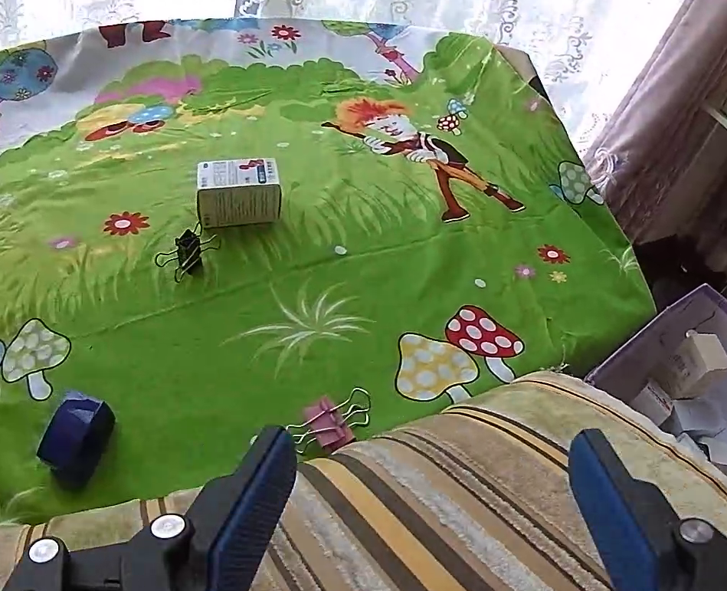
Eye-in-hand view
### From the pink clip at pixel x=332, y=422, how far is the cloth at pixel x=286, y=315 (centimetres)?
9.7 cm

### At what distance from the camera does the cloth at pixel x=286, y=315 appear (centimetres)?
33.6 cm

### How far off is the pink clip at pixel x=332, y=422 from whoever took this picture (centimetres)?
26.8 cm

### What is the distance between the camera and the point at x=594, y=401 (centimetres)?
25.7 cm

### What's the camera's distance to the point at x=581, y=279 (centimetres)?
42.9 cm

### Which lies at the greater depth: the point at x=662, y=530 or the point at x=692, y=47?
The point at x=692, y=47

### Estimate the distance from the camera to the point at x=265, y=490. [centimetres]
9.4 cm

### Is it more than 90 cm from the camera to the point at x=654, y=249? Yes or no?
Yes

